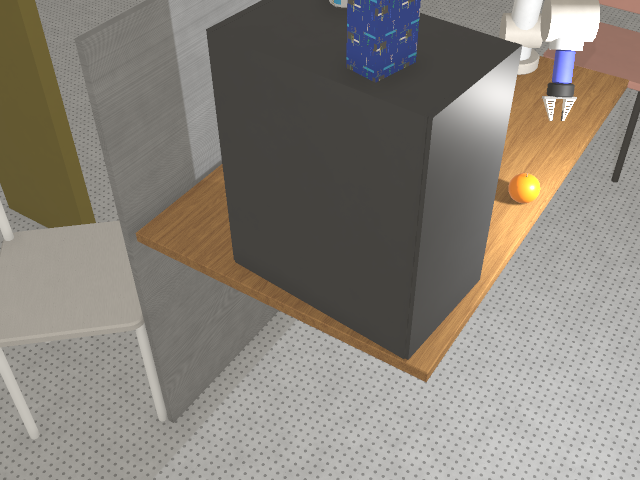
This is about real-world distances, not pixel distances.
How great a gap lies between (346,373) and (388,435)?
26.1cm

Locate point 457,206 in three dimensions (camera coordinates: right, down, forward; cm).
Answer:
(24.6, -6.0, 136.5)

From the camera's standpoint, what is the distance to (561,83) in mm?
1831

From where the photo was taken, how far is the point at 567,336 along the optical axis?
8.364ft

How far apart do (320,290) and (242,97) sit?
427 mm

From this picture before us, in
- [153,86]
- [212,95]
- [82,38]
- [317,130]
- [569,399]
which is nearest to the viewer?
[317,130]

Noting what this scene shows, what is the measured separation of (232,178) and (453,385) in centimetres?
120.1

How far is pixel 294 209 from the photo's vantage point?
4.807 ft

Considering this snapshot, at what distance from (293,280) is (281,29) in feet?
1.72

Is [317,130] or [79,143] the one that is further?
[79,143]

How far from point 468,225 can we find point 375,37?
456 mm

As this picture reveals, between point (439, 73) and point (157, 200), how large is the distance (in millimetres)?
873

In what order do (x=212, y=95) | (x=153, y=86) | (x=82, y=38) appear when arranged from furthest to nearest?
(x=212, y=95) > (x=153, y=86) > (x=82, y=38)

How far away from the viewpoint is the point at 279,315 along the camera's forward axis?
2635 millimetres

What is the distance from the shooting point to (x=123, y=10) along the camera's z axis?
174.20 inches

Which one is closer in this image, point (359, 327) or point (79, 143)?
point (359, 327)

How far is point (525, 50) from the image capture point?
90.23 inches

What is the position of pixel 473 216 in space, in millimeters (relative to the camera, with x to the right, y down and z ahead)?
(293, -45, 1457)

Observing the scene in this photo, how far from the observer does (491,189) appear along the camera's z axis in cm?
147.5

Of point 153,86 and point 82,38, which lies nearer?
point 82,38

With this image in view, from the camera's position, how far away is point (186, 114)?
182.3 centimetres

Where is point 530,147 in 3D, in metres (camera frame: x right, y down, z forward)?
(0.562, -0.247, 2.034)

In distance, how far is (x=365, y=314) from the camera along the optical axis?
1504 millimetres
